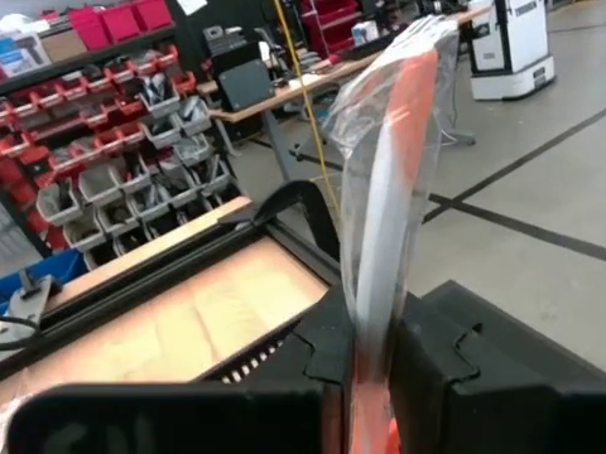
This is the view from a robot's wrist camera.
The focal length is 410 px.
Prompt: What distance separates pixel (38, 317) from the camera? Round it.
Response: It's 49 cm away.

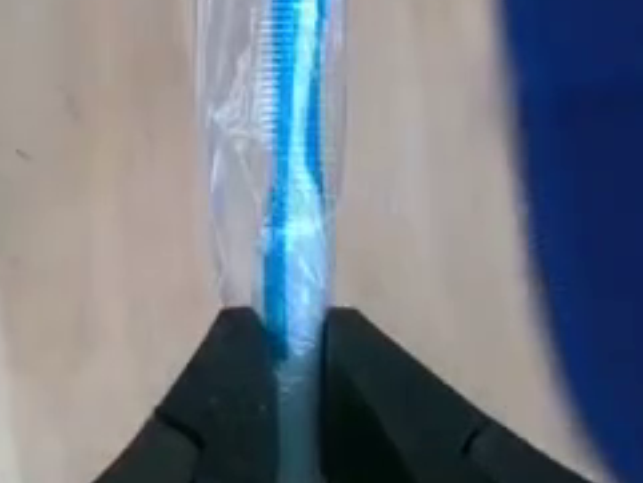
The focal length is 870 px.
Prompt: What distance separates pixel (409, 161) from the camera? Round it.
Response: It's 17 cm away.

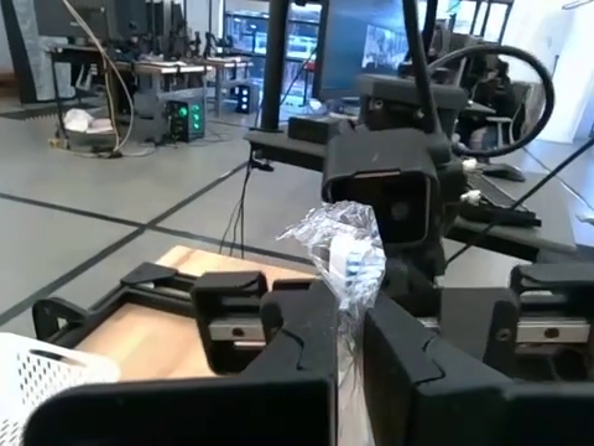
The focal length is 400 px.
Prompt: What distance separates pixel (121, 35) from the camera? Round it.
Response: It's 407 cm away.

